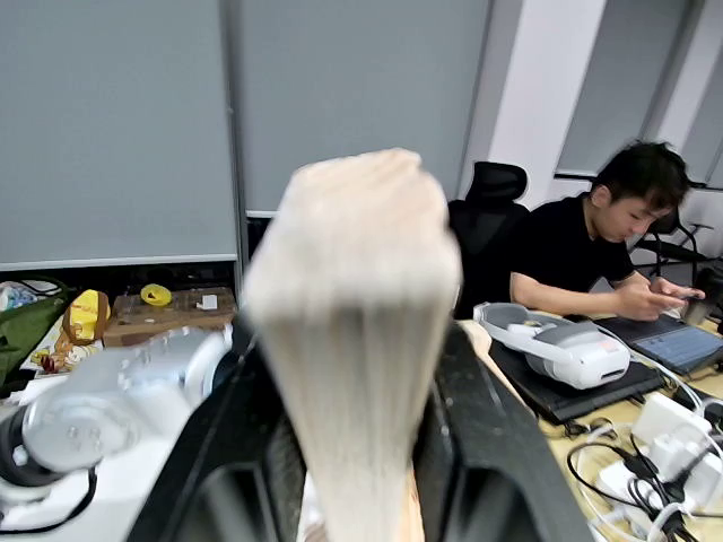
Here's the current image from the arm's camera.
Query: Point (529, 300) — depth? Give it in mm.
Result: Point (529, 300) sits 1026 mm from the camera.
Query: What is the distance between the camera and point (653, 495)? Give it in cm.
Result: The range from the camera to point (653, 495) is 45.0 cm.
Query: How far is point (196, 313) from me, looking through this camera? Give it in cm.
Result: Point (196, 313) lies at roughly 150.4 cm from the camera.
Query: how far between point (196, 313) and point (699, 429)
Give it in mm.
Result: The Euclidean distance from point (196, 313) to point (699, 429) measures 1583 mm.
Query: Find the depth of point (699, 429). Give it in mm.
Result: The camera is separated from point (699, 429) by 476 mm.
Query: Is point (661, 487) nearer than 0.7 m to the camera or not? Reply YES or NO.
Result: YES.
